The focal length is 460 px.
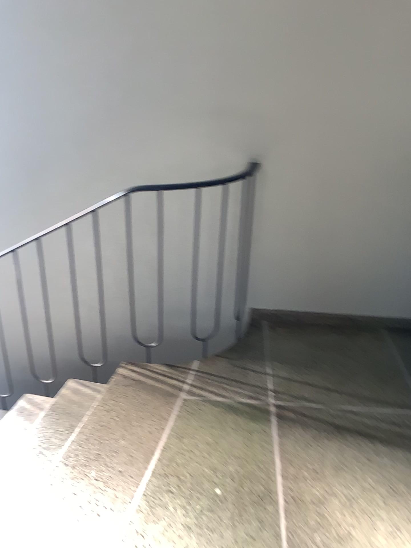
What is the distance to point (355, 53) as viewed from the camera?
2.05m

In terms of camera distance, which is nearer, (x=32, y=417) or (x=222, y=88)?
(x=222, y=88)

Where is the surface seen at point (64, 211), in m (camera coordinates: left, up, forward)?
(0.78, 0.33, 2.51)

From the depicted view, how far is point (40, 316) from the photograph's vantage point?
2.84 meters

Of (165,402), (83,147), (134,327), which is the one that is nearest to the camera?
(165,402)

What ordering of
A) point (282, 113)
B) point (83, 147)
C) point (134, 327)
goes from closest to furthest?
point (282, 113) → point (83, 147) → point (134, 327)

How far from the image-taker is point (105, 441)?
72.4 inches

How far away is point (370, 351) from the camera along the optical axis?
96.3 inches

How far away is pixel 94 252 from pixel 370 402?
64.6 inches

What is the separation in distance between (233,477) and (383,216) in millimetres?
1489

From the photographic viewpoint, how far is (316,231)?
2436mm

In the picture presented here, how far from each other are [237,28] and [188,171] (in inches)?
27.3

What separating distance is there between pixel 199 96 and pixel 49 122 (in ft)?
2.52

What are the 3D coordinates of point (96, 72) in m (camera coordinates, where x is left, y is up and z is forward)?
(0.52, 0.95, 2.17)

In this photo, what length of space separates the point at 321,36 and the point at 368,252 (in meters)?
1.10

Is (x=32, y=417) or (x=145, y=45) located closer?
(x=145, y=45)

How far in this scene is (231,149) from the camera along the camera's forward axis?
2287 mm

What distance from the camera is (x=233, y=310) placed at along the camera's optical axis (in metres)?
2.67

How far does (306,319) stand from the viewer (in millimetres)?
2656

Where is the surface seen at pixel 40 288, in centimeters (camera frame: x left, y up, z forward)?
(99, -10, 271)

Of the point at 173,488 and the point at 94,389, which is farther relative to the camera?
the point at 94,389

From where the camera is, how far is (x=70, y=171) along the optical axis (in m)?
2.40

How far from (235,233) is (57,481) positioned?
1.45 meters
